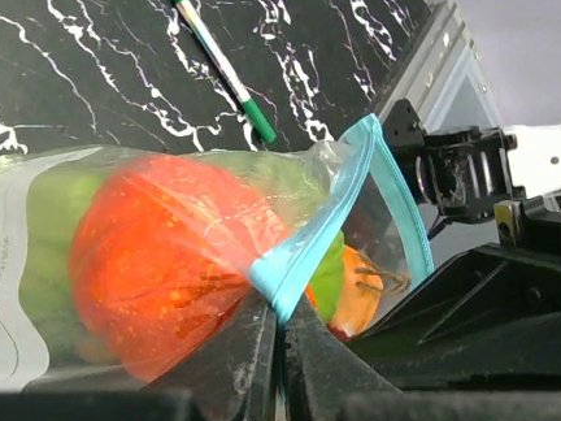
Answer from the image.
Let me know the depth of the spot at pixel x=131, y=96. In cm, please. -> ~40.8 centimeters
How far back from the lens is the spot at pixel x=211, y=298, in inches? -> ~5.5 inches
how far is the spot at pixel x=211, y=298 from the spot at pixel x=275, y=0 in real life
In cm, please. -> ~43.2 centimeters
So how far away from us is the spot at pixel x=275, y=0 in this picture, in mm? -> ~516 millimeters
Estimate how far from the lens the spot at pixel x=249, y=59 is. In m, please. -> ~0.489 meters
